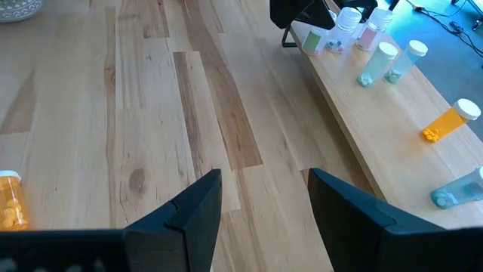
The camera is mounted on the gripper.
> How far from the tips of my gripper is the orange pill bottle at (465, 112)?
about 301 mm
